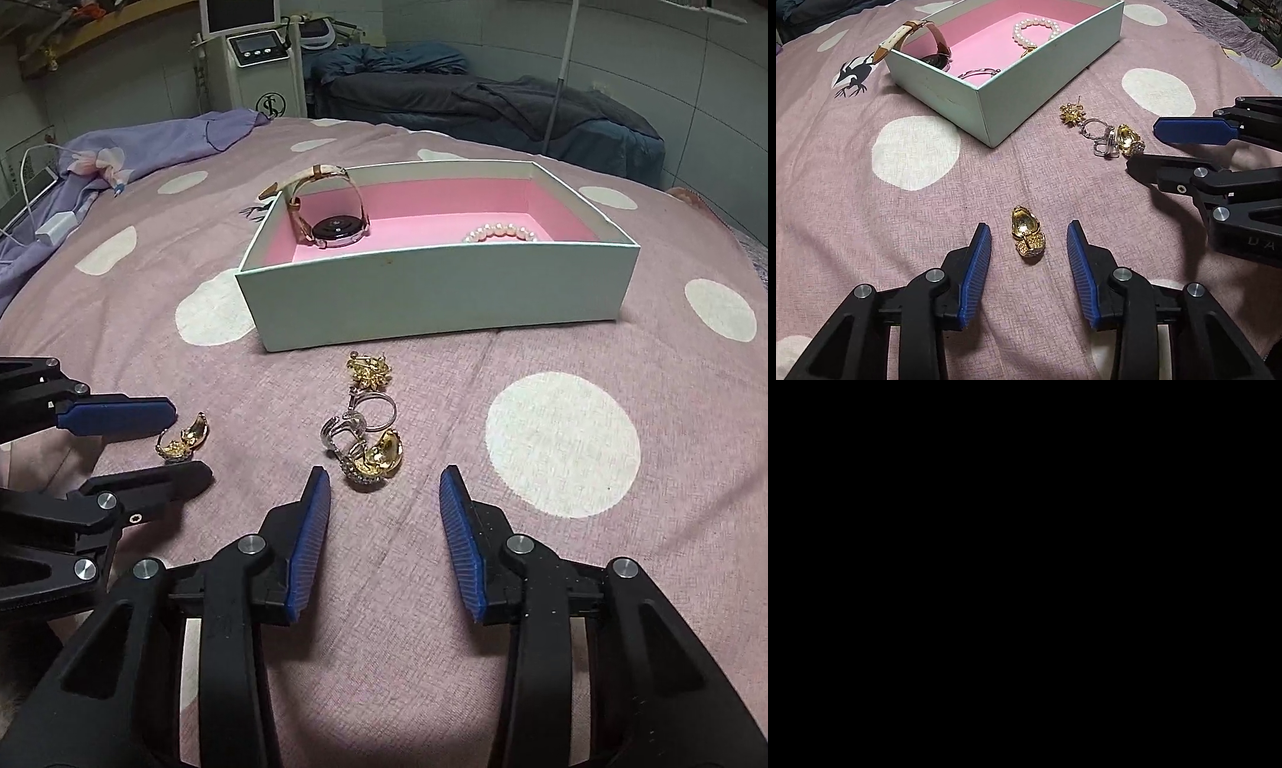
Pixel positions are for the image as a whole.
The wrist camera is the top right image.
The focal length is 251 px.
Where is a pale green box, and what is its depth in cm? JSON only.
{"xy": [1050, 68], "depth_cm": 16.6}
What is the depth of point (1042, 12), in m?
0.28
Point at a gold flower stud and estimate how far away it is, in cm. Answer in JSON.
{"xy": [1071, 114], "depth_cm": 17.2}
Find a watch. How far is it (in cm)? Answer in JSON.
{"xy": [932, 52], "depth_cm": 23.6}
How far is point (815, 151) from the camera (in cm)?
15.5
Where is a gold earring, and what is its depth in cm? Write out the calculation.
Position in the image: (1028, 234)
Opposite edges: (1012, 236), (1041, 228)
Size in the image = sqrt((1041 - 1012)**2 + (236 - 228)**2) = 30 px
True size ~ 1.5 cm
Distance = focal length * true size / size in the image = 251 * 1.5 / 30 = 12.6 cm
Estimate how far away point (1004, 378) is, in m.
0.08
